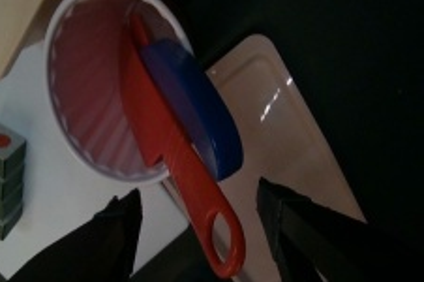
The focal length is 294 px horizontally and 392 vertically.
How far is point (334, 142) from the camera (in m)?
0.28
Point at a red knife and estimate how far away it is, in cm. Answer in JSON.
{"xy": [179, 160], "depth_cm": 17.4}
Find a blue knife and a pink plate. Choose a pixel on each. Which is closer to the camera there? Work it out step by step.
Blue knife: at (199, 104), depth ≈ 14.3 cm
Pink plate: at (278, 123), depth ≈ 28.2 cm
Comparison: 14.3 < 28.2
Closer: blue knife
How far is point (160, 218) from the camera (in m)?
0.34
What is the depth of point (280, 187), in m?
0.13
